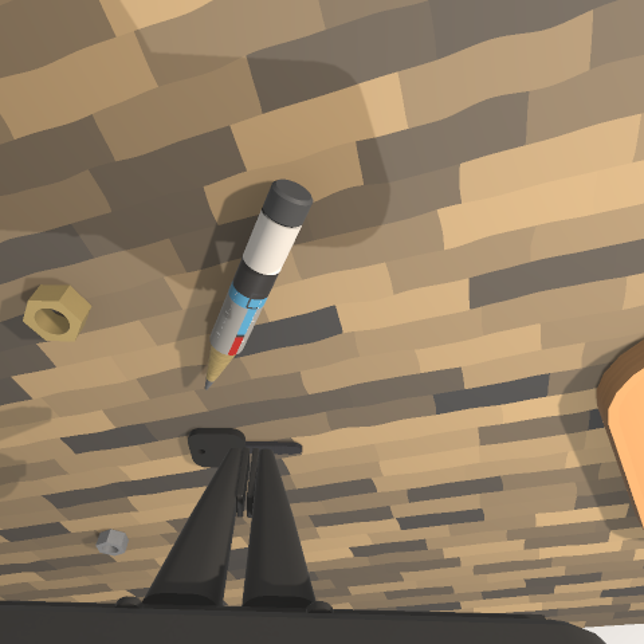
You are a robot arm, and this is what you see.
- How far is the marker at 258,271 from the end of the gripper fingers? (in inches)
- 2.3 in
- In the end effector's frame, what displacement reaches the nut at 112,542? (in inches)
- 4.0 in to the left; 6.1 in down; 3.8 in forward
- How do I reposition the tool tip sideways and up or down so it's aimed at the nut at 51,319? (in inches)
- 3.2 in to the left; 0.6 in up
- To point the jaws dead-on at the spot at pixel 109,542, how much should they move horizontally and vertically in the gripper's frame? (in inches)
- 4.0 in to the left; 6.0 in down
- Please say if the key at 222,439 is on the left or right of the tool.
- Left
